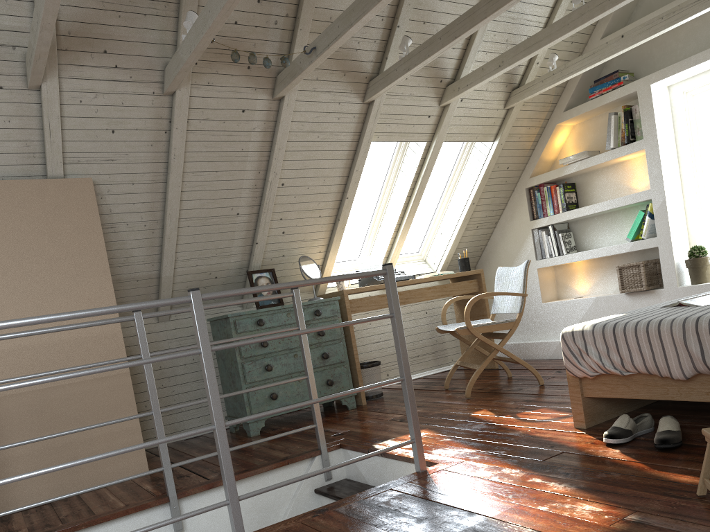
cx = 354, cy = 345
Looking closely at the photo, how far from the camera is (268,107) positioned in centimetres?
336

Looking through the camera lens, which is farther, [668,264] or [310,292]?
[310,292]

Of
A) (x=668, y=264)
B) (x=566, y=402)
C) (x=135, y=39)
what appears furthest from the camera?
(x=668, y=264)

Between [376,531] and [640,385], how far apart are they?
1244 mm

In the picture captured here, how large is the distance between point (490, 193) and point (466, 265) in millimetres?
621

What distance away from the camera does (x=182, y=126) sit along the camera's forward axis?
3.15 m

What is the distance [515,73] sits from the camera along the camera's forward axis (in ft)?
13.5

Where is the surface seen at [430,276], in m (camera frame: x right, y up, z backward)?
(0.61, 0.56, -4.94)

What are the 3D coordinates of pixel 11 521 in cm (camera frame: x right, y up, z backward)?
(-152, -78, -270)

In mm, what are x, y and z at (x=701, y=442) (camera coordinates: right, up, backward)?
(1231, -345, -2167)

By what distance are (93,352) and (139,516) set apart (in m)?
0.89

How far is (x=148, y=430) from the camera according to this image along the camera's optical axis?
3962mm

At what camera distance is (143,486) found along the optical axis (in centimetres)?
292

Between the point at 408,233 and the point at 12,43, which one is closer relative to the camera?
the point at 12,43

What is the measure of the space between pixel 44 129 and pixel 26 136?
0.10 metres

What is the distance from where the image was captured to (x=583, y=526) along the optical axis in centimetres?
164

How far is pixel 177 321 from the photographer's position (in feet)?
13.4

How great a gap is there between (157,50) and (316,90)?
0.91 m

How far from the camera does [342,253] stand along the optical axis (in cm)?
489

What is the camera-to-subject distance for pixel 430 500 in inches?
80.7

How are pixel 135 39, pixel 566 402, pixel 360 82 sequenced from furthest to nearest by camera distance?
pixel 360 82, pixel 566 402, pixel 135 39

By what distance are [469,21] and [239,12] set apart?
1095mm

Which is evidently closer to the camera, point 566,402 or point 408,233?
point 566,402
